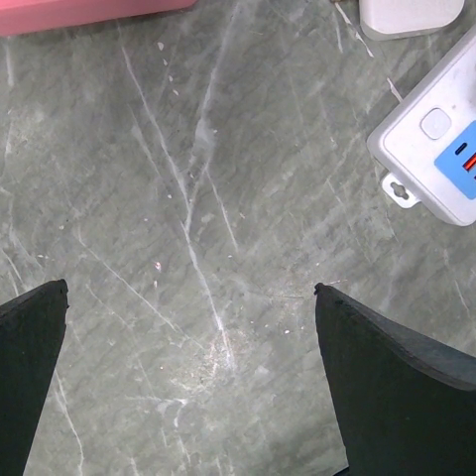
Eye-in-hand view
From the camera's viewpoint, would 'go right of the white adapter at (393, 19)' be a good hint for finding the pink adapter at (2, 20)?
no
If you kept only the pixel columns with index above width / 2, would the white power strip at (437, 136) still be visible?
yes
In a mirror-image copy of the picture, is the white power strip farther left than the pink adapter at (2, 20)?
yes
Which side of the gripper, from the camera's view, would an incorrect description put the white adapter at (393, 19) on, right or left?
left
